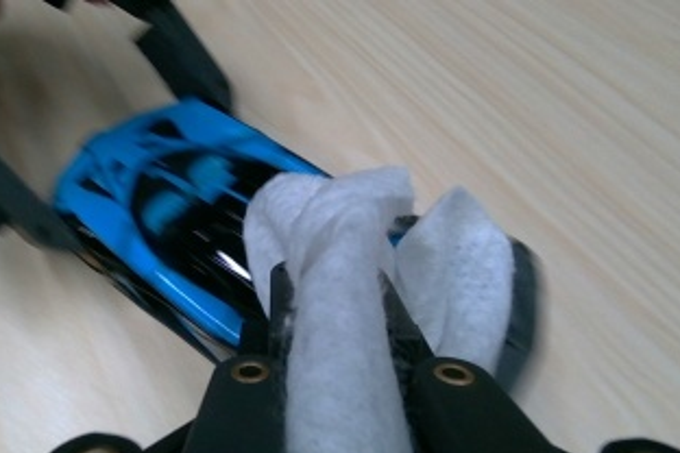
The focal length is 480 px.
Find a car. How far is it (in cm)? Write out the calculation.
Location: (162, 179)
Opposite edges: (126, 293), (252, 126)
Span in pixels = sqrt((252 - 126)^2 + (293 - 126)^2) = 209 px
True span ≈ 6.8 cm
Distance = focal length * true span / span in pixels = 480 * 6.8 / 209 = 15.6 cm
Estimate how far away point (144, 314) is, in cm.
14.7
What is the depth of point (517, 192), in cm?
17.3
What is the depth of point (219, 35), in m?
0.220
